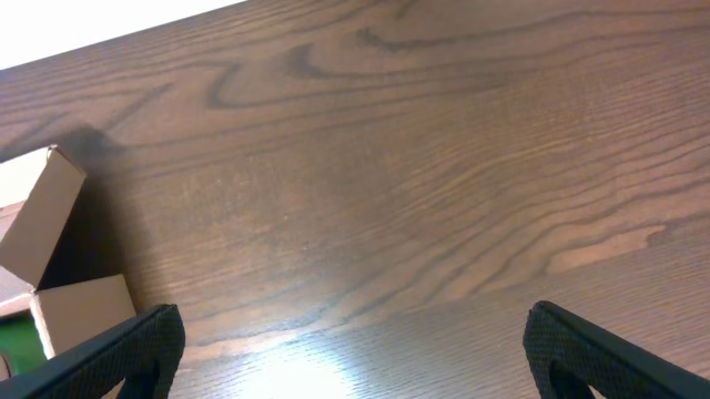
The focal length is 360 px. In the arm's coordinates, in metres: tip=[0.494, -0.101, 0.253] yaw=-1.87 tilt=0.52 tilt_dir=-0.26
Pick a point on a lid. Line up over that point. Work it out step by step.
Lid: at (40, 177)
Going straight down, the gripper lands at: (359, 258)
Gap right in the picture ≈ -0.272 m
Gap up in the picture ≈ 0.070 m
Picture right, in the arm's axes = (cos(yaw), sin(yaw)) = (cos(-1.87), sin(-1.87)) = (-0.295, -0.956)
Picture up, in the arm's axes = (-sin(yaw), cos(yaw)) = (0.956, -0.295)
Move = gap right × picture right + gap up × picture up = -0.272 × (-0.295, -0.956) + 0.070 × (0.956, -0.295) = (0.147, 0.239) m
Target = tip + move = (0.494, -0.101) + (0.147, 0.239) = (0.641, 0.138) m
Length of the move = √(0.147² + 0.239²) = 0.281 m
Lined up before the move (within 0.02 m)? 0.281 ≥ 0.02, so no
